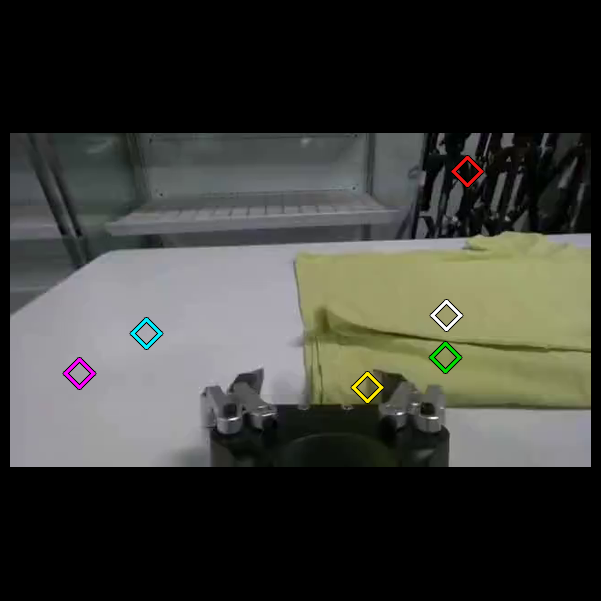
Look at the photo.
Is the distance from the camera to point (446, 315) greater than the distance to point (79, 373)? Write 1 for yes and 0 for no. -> 1
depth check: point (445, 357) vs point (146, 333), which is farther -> point (146, 333)
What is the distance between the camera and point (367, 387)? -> ~22.4 cm
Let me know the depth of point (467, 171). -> ~97.2 cm
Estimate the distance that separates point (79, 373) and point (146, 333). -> ~6.5 cm
